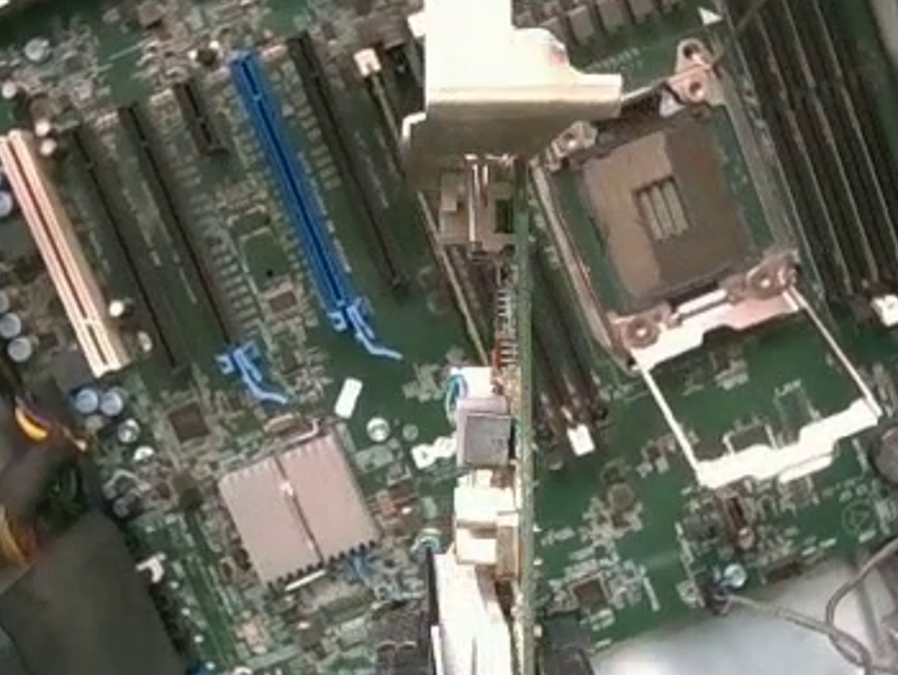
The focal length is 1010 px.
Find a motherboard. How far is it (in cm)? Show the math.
Position in the image: (211, 255)
Edges: (74, 415), (887, 71)
Apparent size = √((887 − 74)² + (415 − 71)²) = 883 px
Actual size ≈ 30.6 cm
Distance from the camera = focal length × actual size / apparent size = 1010 × 30.6 / 883 = 35.0 cm
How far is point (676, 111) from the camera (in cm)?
34.8
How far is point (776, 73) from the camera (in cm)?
34.8
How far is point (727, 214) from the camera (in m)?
0.352
